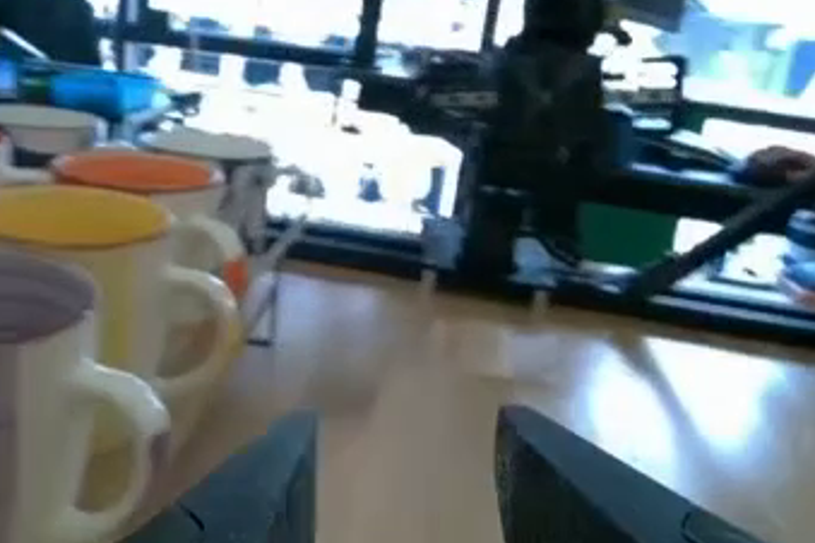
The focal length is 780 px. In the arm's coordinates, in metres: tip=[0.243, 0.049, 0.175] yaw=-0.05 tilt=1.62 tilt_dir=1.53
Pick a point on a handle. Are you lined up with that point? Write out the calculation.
Handle: pixel (193, 282)
Where the gripper would land if lowered vertically: below the image
Gap right in the image ≈ -0.061 m
Gap up in the image ≈ 0.208 m
Image right, in the arm's axes = (cos(yaw), sin(yaw)) = (cos(-0.05), sin(-0.05)) = (0.999, -0.050)
Image up, in the arm's axes = (-sin(yaw), cos(yaw)) = (0.050, 0.999)
Move = gap right * image right + gap up * image up = -0.061 * (0.999, -0.050) + 0.208 * (0.050, 0.999) = (-0.051, 0.211) m
Goal = tip + move = (0.243, 0.049) + (-0.051, 0.211) = (0.192, 0.260) m
Distance to move = sqrt((-0.051)^2 + 0.211^2) = 0.217 m
Lined up (within 0.02 m)? 0.217 >= 0.02, so no
